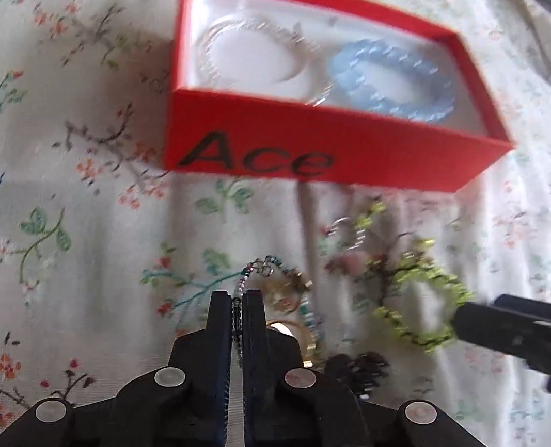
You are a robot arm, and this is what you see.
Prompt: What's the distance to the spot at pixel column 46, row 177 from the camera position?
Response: ~13.9 centimeters

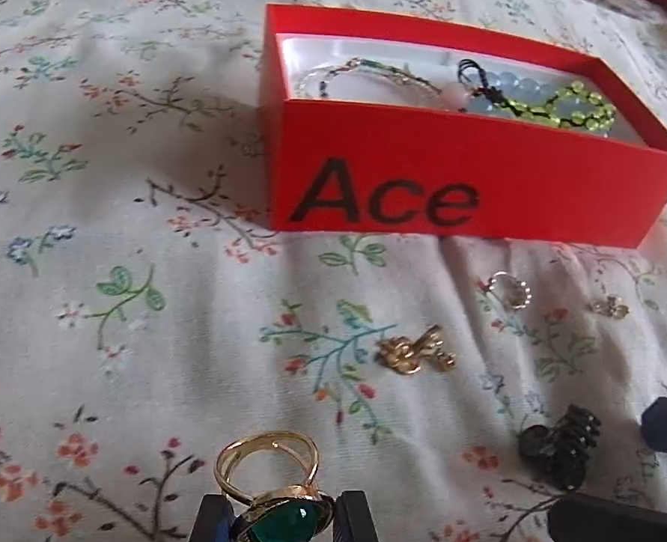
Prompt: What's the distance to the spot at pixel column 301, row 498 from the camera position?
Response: ~10.6 centimeters

